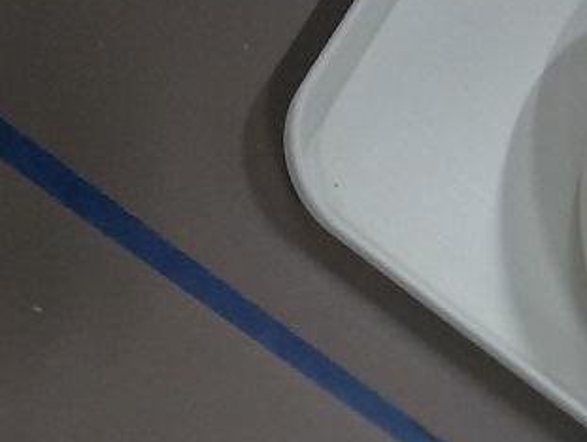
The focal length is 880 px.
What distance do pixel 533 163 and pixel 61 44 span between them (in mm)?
178

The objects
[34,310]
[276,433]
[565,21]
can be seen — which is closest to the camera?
[34,310]

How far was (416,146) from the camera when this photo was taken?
1.027ft

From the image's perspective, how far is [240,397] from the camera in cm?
27.1

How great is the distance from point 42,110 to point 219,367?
0.302 feet

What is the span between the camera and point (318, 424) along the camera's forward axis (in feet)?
0.925

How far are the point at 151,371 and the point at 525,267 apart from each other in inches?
5.84

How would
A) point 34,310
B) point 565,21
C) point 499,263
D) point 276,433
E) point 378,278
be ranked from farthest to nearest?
point 565,21, point 499,263, point 378,278, point 276,433, point 34,310

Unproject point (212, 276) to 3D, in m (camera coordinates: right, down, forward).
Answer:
(-0.025, 0.017, 0.272)

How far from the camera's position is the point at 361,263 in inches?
11.70

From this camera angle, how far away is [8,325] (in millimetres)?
244

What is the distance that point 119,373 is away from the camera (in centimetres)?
25.6

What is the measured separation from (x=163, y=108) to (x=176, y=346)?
0.073 metres

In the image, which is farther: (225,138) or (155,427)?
(225,138)

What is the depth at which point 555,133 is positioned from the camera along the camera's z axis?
1.127ft

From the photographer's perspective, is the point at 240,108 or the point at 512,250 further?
the point at 512,250

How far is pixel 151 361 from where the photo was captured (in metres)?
0.261

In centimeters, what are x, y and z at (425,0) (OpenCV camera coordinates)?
(4.8, -8.0, 32.4)

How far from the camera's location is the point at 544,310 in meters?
0.329

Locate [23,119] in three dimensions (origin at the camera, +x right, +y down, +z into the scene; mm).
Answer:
(-77, -29, 255)

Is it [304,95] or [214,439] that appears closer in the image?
[214,439]

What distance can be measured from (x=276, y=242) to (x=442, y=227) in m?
0.066

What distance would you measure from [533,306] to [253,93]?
13.2 cm
